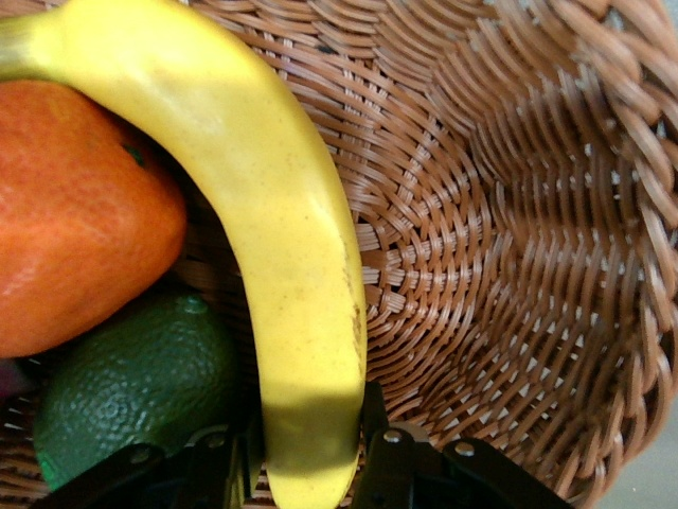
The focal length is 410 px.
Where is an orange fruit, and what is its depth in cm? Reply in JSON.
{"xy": [74, 212], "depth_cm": 9.8}
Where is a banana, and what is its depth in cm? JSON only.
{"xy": [277, 212], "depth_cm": 10.8}
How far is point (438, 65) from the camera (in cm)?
11.9
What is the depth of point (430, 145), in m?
0.143
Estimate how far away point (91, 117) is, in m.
0.106
